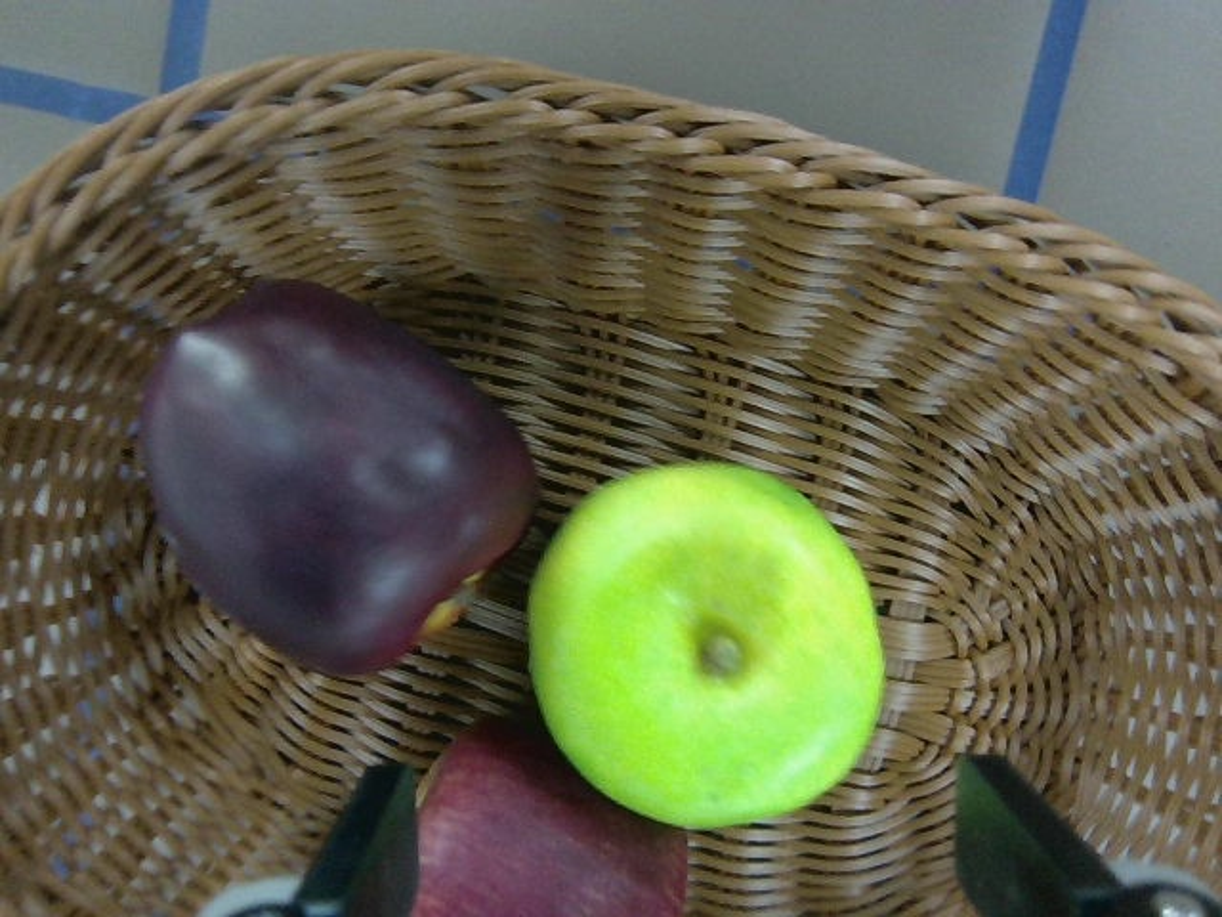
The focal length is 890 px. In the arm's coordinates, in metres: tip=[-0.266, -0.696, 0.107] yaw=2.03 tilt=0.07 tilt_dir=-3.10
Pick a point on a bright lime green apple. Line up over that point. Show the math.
Bright lime green apple: pixel (707, 642)
Where the gripper would land: (648, 644)
Offset right in the image ≈ 0.009 m
Offset up in the image ≈ 0.017 m
Image right, in the arm's axes = (cos(yaw), sin(yaw)) = (cos(2.03), sin(2.03)) = (-0.443, 0.896)
Image up, in the arm's axes = (-sin(yaw), cos(yaw)) = (-0.896, -0.443)
Move = offset right × image right + offset up × image up = 0.009 × (-0.443, 0.896) + 0.017 × (-0.896, -0.443) = (-0.019, 0.001) m
New position = tip + move = (-0.266, -0.696) + (-0.019, 0.001) = (-0.285, -0.695) m
Distance to move = √((-0.019)² + 0.001²) = 0.019 m
Lined up before the move (within 0.02 m)? 0.019 < 0.02, so yes
